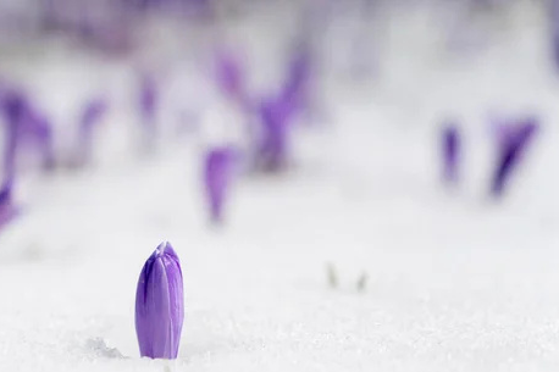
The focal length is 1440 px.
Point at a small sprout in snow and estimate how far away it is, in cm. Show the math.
Pixel: (160, 305)
Opposite edges: (158, 357), (164, 242)
Size in pixels = √((164 − 158)² + (357 − 242)²) = 115 px
Real size ≈ 3.6 cm
Depth = focal length × real size ÷ size in pixels = 1440 × 3.6 ÷ 115 = 45.1 cm
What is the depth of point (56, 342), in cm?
46.7
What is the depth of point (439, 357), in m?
0.44
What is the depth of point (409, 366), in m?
0.43
